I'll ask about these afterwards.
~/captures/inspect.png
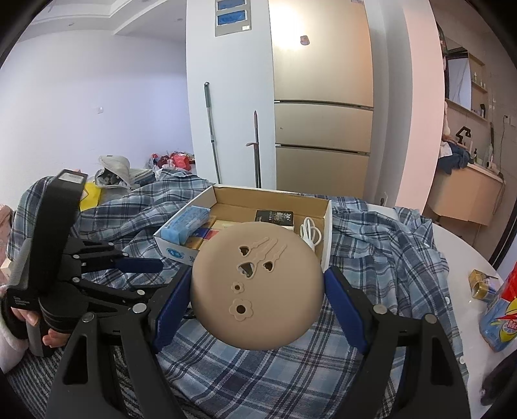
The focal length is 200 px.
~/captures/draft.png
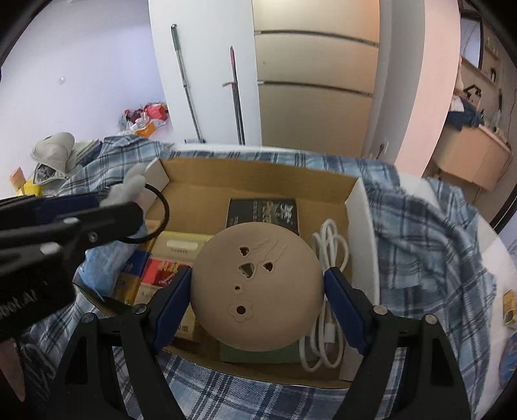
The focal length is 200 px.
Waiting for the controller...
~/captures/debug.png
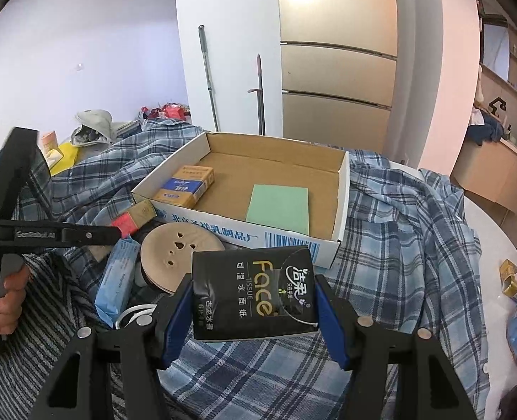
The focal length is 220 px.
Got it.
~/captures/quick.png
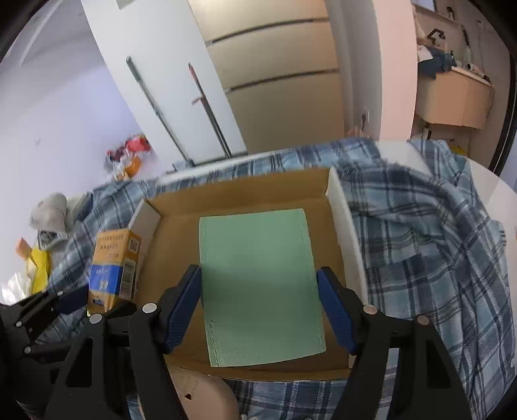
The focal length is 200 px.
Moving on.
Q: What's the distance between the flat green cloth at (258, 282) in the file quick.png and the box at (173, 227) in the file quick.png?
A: Roughly 7.0 in in a straight line.
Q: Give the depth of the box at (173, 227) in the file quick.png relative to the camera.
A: It's about 9.7 in away.
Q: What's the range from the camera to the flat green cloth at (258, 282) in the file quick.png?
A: Estimated at 4.4 in.
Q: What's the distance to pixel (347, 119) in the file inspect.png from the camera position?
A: Estimated at 33.2 in.
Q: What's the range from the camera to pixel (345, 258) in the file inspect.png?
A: It's 10.7 in away.
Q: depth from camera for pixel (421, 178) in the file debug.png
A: I'd estimate 13.0 in.
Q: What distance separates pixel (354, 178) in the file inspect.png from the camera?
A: Pixel (354, 178) in the file inspect.png sits about 38.6 in away.
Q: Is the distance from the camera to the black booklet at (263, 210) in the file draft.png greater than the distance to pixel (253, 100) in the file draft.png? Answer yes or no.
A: No.
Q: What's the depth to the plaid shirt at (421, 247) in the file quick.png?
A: Roughly 5.6 in from the viewpoint.
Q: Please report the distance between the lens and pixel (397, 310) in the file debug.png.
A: I'd estimate 6.2 in.
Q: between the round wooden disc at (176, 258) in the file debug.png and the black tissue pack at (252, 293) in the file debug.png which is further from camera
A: I'd go with the round wooden disc.
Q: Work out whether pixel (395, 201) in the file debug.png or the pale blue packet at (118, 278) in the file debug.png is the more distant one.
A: Pixel (395, 201) in the file debug.png.
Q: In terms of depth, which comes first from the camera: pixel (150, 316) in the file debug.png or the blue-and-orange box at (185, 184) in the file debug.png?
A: Pixel (150, 316) in the file debug.png, by the look of it.
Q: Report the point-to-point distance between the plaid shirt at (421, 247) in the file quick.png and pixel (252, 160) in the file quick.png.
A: Close to 10.0 in.
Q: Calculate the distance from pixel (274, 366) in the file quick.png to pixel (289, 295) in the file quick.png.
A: ~2.9 in
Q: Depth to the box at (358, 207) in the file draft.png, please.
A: The camera is 6.6 in from the box at (358, 207) in the file draft.png.
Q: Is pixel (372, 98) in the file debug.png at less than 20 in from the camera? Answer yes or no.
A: No.
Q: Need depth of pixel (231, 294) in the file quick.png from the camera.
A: Close to 4.2 in.
